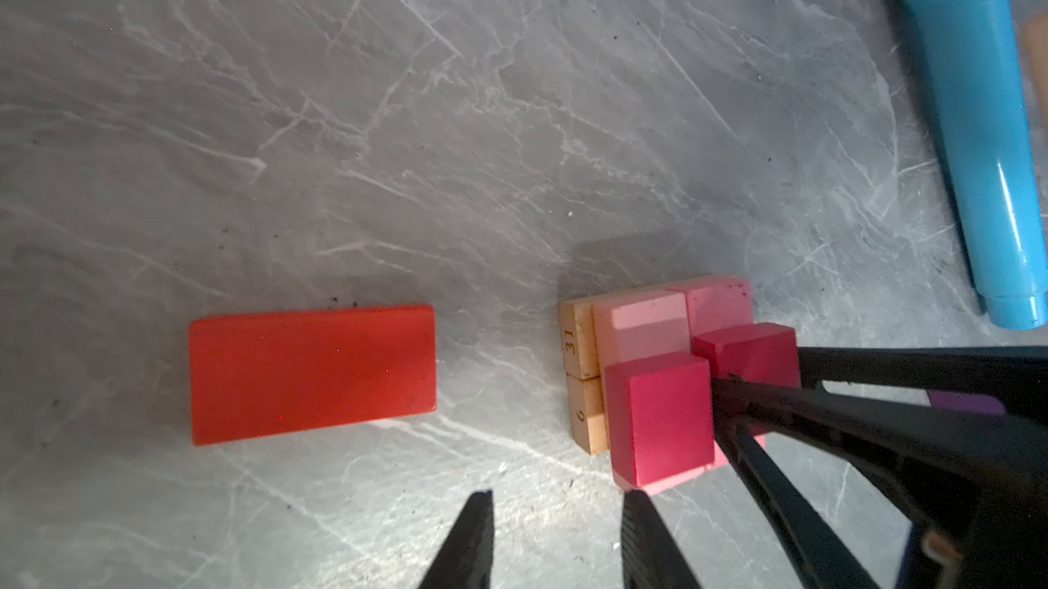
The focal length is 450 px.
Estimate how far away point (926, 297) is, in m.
0.259
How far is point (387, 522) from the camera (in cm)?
14.6
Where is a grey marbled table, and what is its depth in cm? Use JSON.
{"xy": [559, 71], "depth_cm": 17.1}
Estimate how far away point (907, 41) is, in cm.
25.5
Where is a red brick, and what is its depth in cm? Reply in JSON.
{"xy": [312, 373], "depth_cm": 12.4}
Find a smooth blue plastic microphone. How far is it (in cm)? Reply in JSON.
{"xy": [965, 106], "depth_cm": 23.8}
